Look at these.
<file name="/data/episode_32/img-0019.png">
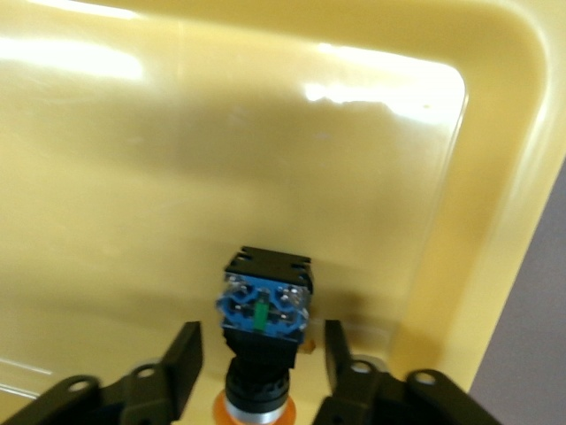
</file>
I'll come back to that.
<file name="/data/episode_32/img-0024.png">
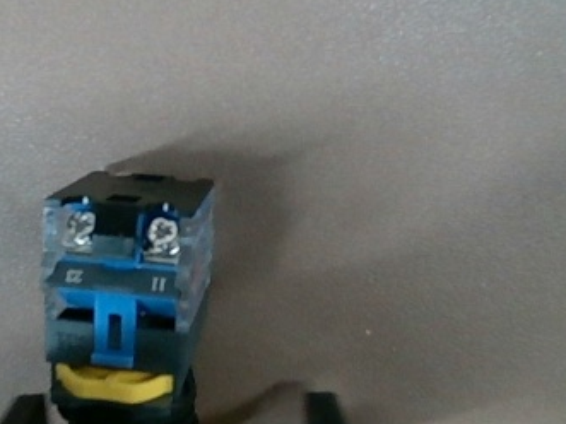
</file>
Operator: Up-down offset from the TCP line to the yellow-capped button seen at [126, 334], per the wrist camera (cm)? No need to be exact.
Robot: up 3
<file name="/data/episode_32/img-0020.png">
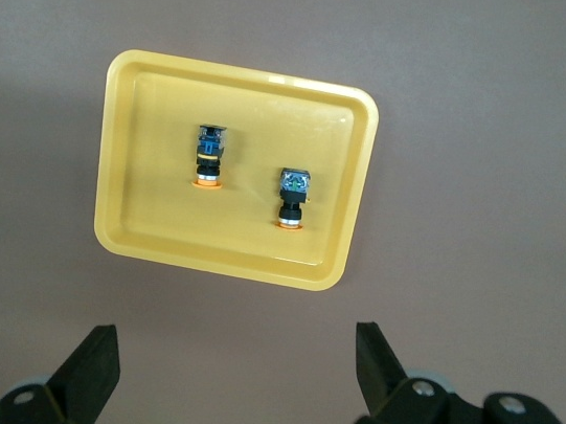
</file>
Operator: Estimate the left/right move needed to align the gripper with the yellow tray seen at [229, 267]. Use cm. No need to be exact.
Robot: left 3
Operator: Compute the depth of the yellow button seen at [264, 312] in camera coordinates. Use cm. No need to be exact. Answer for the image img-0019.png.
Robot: 13
